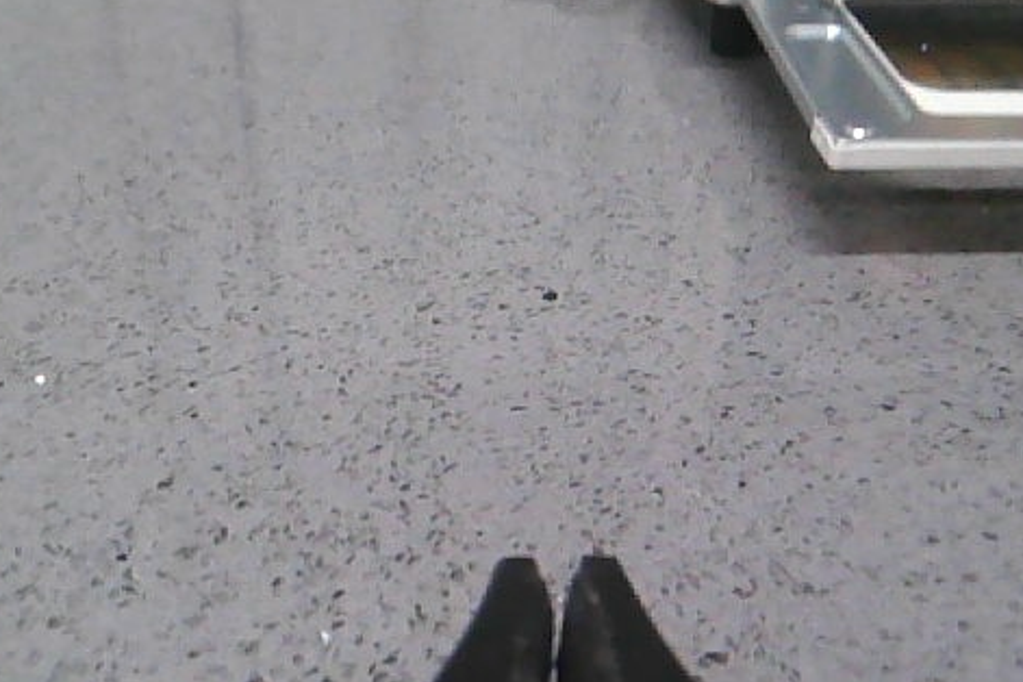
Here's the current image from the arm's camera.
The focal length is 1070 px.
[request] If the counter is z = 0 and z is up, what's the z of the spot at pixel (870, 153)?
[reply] 1.2 in
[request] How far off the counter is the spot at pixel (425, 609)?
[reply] 0.0 in
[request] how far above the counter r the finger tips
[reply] 1.8 in
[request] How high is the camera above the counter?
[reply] 5.4 in
